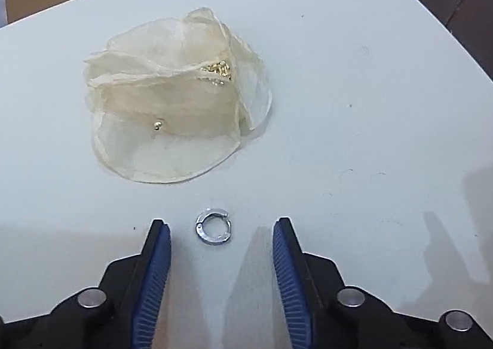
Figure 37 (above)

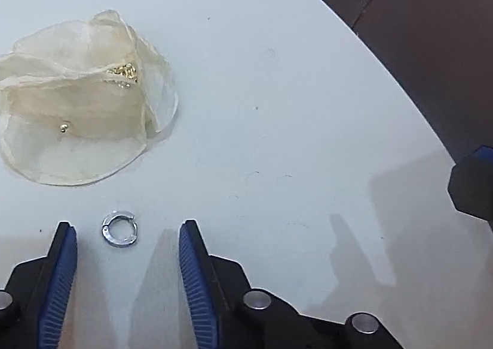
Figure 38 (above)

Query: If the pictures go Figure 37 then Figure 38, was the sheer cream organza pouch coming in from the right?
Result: Yes
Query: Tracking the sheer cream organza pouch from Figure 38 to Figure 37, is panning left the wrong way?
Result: Yes
